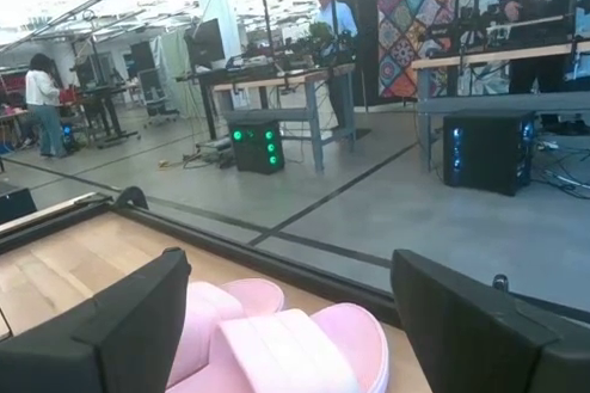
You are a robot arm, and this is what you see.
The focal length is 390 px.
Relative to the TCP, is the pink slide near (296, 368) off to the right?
Yep

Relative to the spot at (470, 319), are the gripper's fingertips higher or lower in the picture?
Higher

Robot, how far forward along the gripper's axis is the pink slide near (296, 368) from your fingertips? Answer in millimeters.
98 mm

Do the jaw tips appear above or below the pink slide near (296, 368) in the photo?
Above

